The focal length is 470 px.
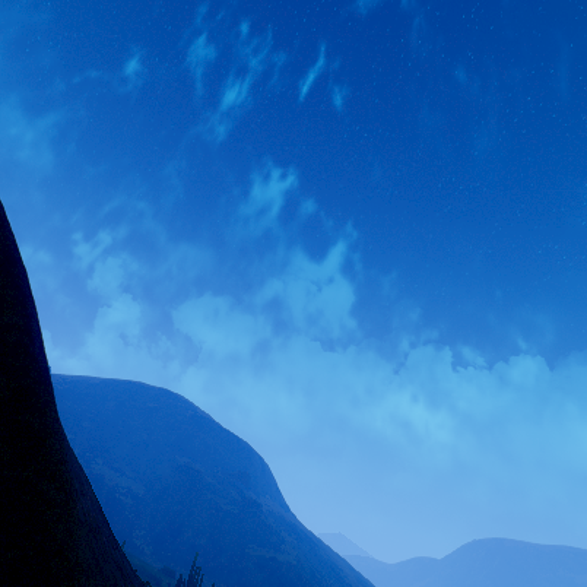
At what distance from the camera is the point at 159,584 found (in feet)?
224

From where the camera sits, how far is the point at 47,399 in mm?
9956

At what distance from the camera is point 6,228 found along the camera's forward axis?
11467 millimetres

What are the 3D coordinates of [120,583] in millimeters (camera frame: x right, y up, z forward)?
(-7262, -11779, 20586)

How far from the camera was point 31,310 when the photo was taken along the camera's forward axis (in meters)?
10.9

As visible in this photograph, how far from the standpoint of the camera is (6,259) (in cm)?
1091

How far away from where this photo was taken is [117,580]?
20.3 m

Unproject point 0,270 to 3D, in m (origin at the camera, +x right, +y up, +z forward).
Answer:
(-7.00, 0.61, 10.62)

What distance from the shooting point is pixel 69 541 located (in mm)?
9089

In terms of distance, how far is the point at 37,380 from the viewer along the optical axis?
32.1 ft

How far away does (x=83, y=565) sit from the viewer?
32.5ft

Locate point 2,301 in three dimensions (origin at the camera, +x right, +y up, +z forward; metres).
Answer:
(-6.59, -0.11, 10.13)
